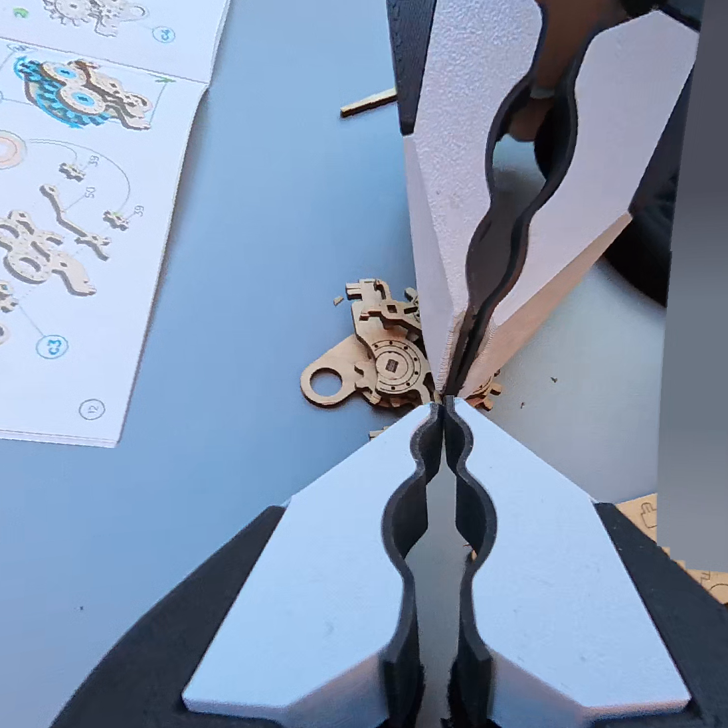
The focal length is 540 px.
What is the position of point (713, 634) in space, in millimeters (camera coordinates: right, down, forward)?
(47, 36, 60)

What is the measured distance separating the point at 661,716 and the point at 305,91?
0.251 meters

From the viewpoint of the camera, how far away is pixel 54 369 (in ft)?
0.563

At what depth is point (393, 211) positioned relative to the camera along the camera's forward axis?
21.9cm

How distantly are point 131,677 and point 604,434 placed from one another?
0.159 meters

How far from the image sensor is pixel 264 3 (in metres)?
0.272

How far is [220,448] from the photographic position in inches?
6.43

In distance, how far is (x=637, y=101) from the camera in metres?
0.131

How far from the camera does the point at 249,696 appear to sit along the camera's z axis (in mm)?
62

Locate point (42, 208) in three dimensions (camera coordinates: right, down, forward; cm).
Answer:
(-9.8, -4.5, 19.7)

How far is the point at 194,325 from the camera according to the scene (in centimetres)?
18.5

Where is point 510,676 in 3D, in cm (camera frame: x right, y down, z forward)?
(1.9, 4.0, 6.0)

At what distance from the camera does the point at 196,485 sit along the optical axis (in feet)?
0.515

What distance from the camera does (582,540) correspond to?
79mm

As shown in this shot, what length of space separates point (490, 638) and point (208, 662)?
3.7 centimetres
